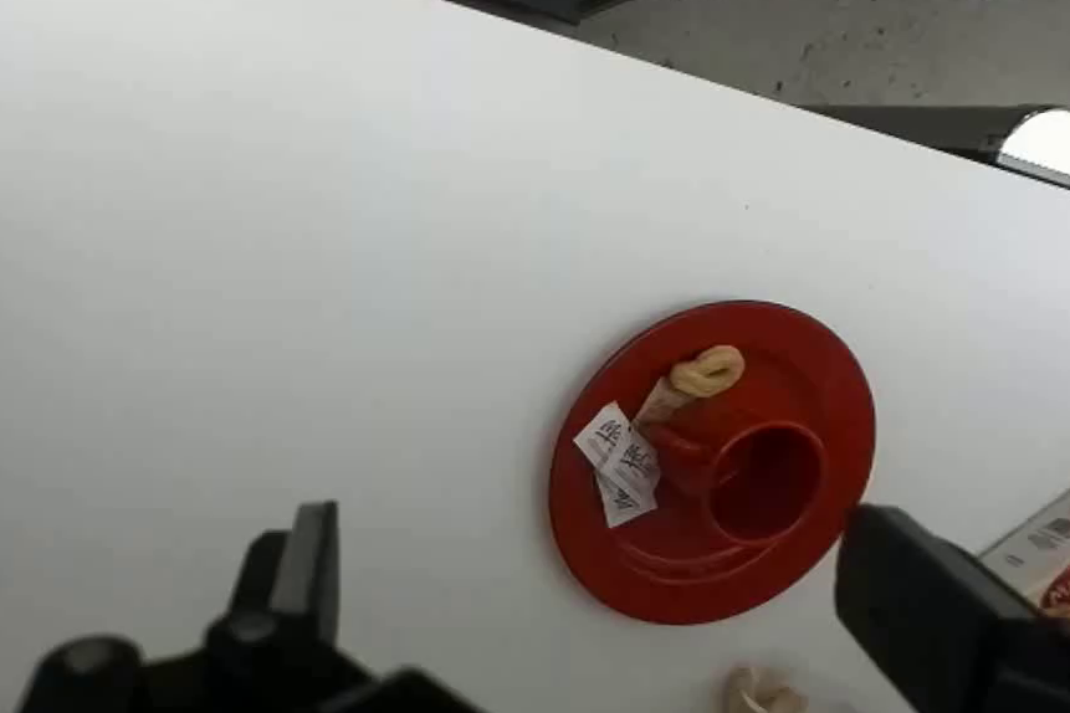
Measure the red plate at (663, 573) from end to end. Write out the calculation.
Actual span ≈ 25.9 cm
Edges: (586, 587), (837, 337)
Span in pixels = √((837 − 586)² + (587 − 337)²) = 354 px
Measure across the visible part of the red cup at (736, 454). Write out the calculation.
Actual span ≈ 12.3 cm
Edges: (689, 404), (799, 520)
Span in pixels = √((799 − 689)² + (520 − 404)²) = 160 px
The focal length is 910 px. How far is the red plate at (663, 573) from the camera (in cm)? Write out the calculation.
Distance from the camera = focal length × actual span ÷ span in pixels = 910 × 25.9 ÷ 354 = 66.6 cm
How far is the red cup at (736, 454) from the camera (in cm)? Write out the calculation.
Distance from the camera = focal length × actual span ÷ span in pixels = 910 × 12.3 ÷ 160 = 70.0 cm
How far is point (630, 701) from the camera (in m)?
0.75
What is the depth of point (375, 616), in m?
0.68
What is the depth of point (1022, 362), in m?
0.70
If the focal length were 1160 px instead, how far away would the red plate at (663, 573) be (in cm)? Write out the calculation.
Distance from the camera = focal length × actual span ÷ span in pixels = 1160 × 25.9 ÷ 354 = 84.9 cm
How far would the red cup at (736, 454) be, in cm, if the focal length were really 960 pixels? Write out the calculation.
Distance from the camera = focal length × actual span ÷ span in pixels = 960 × 12.3 ÷ 160 = 73.8 cm
